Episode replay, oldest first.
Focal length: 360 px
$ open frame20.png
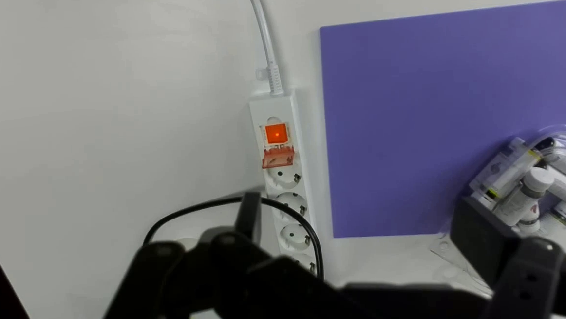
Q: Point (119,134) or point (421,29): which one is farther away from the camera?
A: point (119,134)
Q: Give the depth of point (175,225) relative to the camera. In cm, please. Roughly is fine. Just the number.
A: 48
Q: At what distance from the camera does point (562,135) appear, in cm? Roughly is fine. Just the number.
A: 38
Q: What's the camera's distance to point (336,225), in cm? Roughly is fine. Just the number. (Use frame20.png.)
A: 46
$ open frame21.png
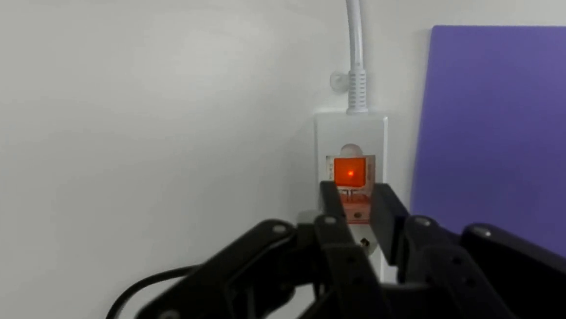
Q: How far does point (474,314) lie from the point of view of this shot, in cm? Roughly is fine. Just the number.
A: 7
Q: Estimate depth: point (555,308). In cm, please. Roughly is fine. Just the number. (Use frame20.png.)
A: 11
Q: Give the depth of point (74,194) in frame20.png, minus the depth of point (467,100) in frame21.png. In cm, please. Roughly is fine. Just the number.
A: 22
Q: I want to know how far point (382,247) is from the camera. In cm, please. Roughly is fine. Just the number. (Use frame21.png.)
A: 15
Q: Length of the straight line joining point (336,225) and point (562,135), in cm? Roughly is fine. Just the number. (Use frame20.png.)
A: 27
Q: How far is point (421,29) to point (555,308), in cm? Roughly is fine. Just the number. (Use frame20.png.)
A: 31
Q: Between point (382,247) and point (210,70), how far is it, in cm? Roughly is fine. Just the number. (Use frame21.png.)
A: 19
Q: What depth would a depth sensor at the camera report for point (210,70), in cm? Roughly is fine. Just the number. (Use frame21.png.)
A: 27
